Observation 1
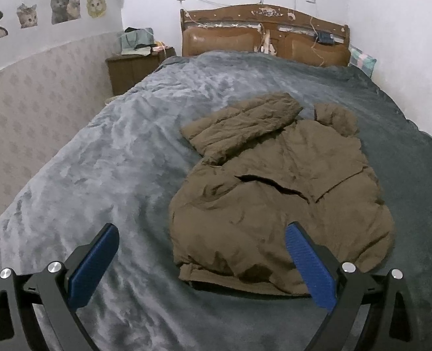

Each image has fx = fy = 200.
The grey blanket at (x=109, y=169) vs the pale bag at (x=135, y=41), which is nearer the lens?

The grey blanket.

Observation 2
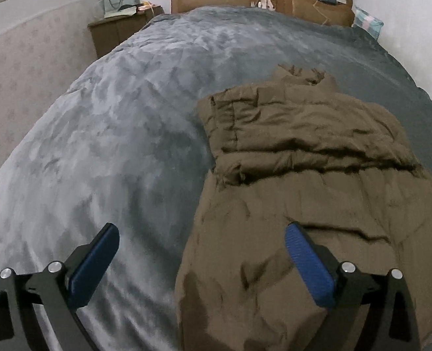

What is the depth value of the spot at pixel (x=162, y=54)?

~0.571 m.

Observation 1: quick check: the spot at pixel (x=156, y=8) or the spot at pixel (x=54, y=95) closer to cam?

The spot at pixel (x=54, y=95).

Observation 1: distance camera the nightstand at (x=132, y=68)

~1.688 m.

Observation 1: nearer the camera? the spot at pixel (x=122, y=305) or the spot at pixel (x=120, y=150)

The spot at pixel (x=122, y=305).

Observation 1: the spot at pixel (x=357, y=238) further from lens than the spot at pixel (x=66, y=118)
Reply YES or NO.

NO.

